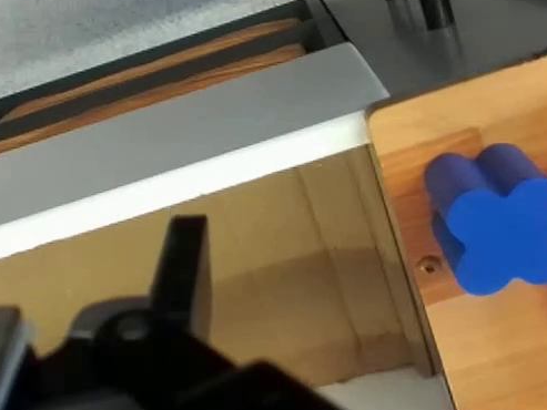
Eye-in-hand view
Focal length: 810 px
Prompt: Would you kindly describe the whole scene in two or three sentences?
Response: A solid blue object with rounded lobes sits on a light wooden board at the right. To its left is a tan, cardboard-like recess bordered by a grey and white edge, with dark and brown strips beyond it. A blurry black gripper reaches in from the lower left.

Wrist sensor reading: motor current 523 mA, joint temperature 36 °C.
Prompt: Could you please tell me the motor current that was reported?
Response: The reported motor current is 523 mA.

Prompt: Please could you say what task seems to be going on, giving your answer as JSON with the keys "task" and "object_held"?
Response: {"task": "possibly approaching or handling the blue lobed object on the wooden board", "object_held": null}

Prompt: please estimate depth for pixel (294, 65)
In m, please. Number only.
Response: 0.454

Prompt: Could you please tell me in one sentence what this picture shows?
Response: A blue, lobed object rests on a wooden surface beside an open cardboard-coloured compartment, with part of a black gripper visible in the lower left.

